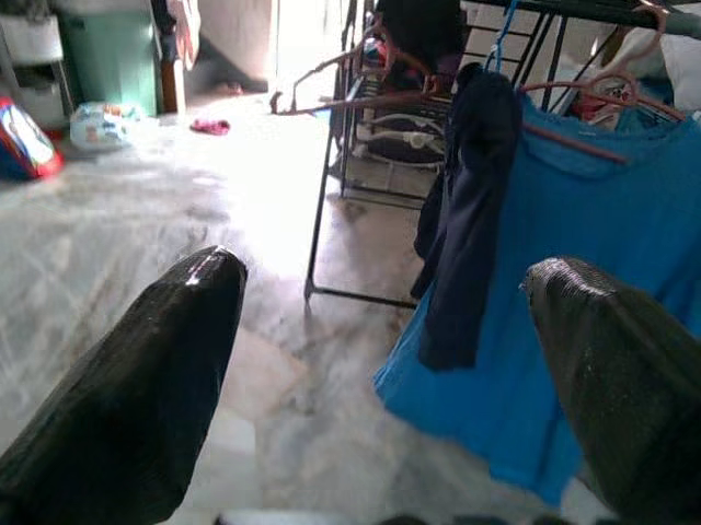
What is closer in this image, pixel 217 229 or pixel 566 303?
pixel 566 303

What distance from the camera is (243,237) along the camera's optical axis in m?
1.477

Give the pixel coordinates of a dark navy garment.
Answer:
(467, 208)

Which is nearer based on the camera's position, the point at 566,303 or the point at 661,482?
the point at 661,482

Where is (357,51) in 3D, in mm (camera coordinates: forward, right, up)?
(1194, 25, 559)

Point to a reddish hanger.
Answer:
(577, 144)

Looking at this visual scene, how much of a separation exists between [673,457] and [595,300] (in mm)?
26

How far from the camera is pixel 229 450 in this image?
0.863 meters

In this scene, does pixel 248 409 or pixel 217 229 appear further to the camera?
pixel 217 229

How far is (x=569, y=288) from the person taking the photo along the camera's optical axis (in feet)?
0.283

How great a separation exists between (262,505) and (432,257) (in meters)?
0.532

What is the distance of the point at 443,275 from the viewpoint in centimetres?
57.5

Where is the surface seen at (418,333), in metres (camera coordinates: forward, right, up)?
(0.838, 0.133, -0.139)

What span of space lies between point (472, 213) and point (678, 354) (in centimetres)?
47.2

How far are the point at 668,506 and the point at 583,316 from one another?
0.100ft

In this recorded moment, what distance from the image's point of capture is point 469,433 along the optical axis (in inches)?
32.98

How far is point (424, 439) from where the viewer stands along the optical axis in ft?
3.036

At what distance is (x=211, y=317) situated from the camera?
0.262ft

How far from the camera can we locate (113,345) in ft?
0.213
